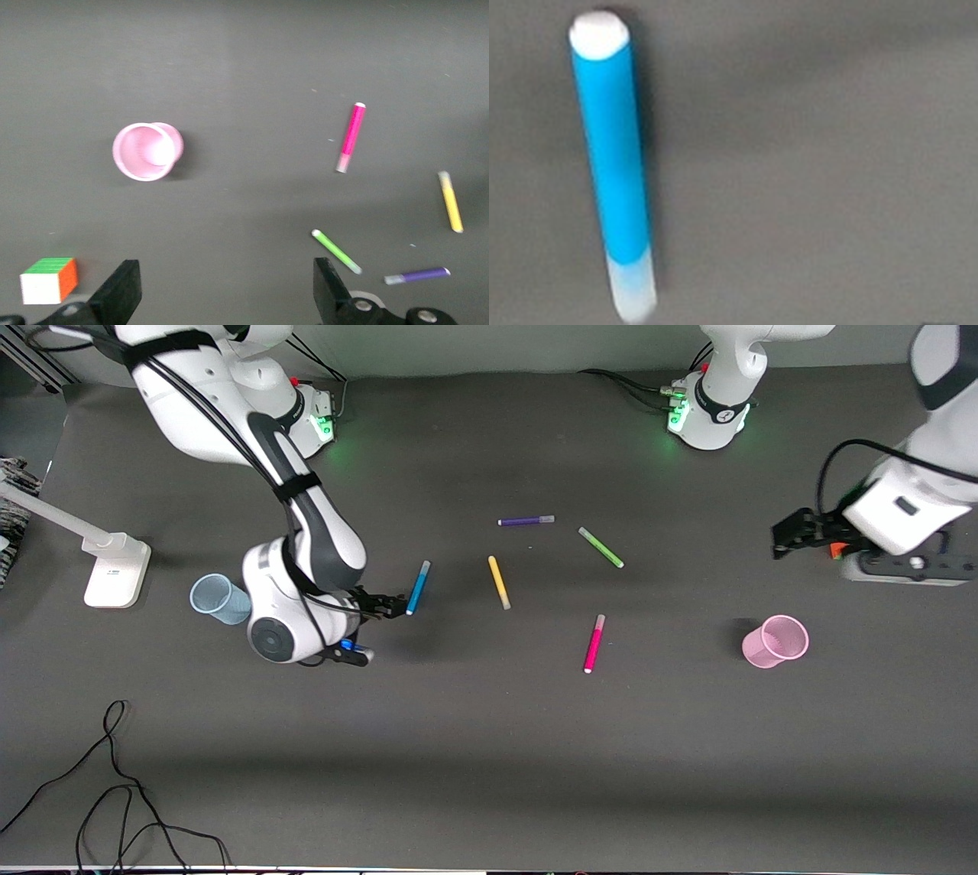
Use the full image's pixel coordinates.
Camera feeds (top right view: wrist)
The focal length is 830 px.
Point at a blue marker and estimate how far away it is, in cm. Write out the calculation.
Position in the image: (616, 170)
Edges: (589, 172), (646, 162)
Apparent span = √((646 - 589)² + (172 - 162)²) = 58 px
Real span ≈ 1.7 cm
Distance from the camera = focal length × real span / apparent span = 830 × 1.7 / 58 = 24.3 cm
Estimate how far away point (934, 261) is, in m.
0.28
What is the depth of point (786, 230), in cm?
27.3
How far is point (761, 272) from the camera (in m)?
0.29
